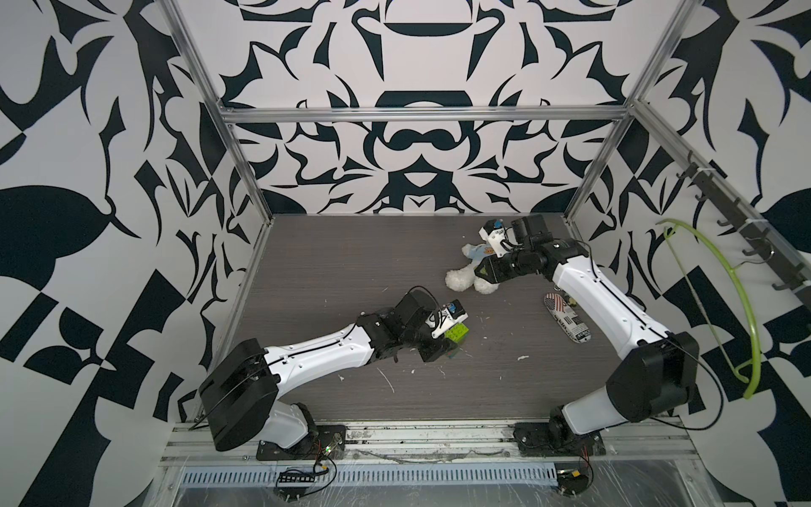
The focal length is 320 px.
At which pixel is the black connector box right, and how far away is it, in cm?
(569, 481), 73.8 cm
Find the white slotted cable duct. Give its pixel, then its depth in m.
(447, 472), 0.720 m
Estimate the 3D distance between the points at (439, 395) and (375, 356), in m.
0.34
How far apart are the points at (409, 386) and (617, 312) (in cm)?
54.5
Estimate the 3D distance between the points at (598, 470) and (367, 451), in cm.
52.7
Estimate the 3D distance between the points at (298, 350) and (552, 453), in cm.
64.3
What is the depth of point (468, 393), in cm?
83.4
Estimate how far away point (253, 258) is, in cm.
116.9
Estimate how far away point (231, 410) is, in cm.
43.5
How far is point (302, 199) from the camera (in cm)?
121.0
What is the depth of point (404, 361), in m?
0.88
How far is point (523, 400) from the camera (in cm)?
82.3
